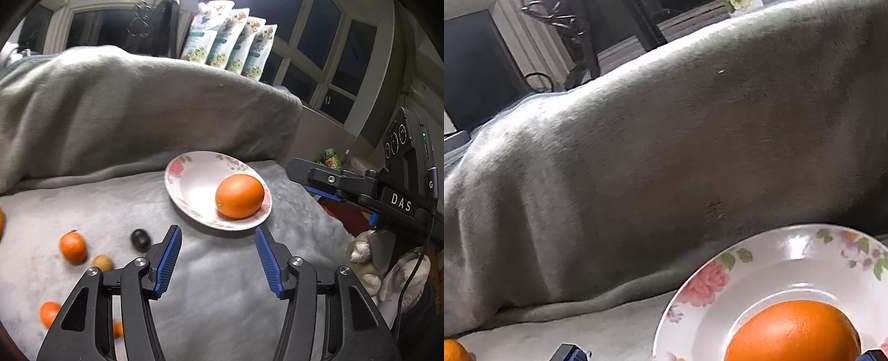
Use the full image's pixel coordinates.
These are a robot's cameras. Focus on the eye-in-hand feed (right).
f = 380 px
How far back from the lens is the plate @ (708, 285) in millimetres? A rough figure will do.
=> 293 mm.
how far is it pixel (758, 123) to pixel (499, 106)
Use millimetres. A rough figure will do.
=> 919 mm.
camera to pixel (687, 230) distance pls
Use millimetres. A rough figure will do.
=> 330 mm.
